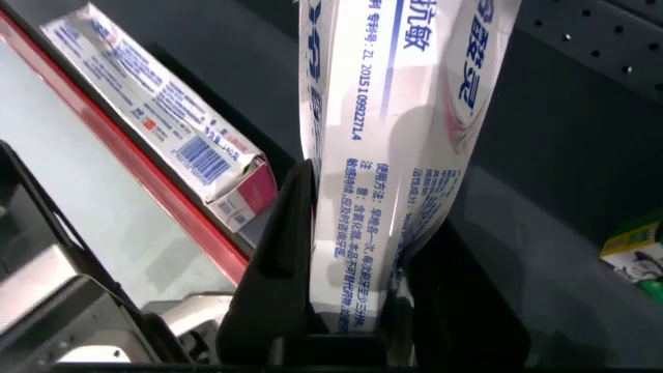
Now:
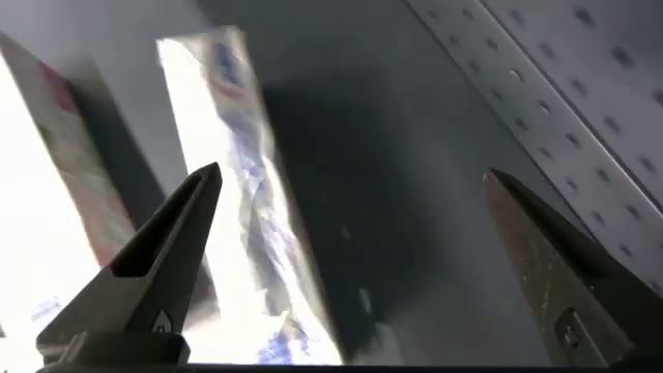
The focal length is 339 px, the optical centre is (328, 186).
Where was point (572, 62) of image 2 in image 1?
out of view
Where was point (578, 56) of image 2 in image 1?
out of view
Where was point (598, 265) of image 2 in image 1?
on the gripper
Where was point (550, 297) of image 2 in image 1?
on the gripper
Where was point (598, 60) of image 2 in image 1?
out of view
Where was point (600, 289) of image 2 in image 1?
on the gripper
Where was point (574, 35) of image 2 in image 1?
out of view
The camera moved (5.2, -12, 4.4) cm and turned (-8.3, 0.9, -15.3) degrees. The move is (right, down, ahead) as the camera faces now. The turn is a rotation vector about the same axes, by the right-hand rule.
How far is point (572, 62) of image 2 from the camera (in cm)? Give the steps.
Match in image 1: out of view, so can't triangulate
Depth by eye ≈ 16.4 cm
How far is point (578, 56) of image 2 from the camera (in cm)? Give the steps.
Match in image 1: out of view, so can't triangulate
Depth by eye ≈ 16.0 cm
